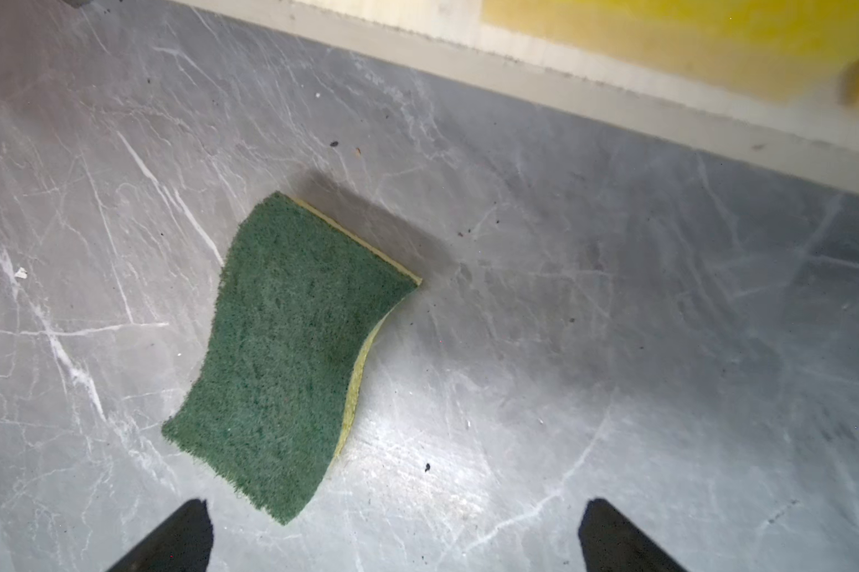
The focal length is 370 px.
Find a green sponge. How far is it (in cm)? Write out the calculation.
Pixel: (311, 287)
Edge pixels: (225, 477), (342, 228)
Span in pixels = √((342 − 225)² + (477 − 228)²) = 275 px
Physical span ≈ 11.1 cm
Depth = focal length × physical span ÷ span in pixels = 370 × 11.1 ÷ 275 = 14.9 cm
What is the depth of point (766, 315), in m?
0.140
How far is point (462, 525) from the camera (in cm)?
16.7
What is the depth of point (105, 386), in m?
0.195
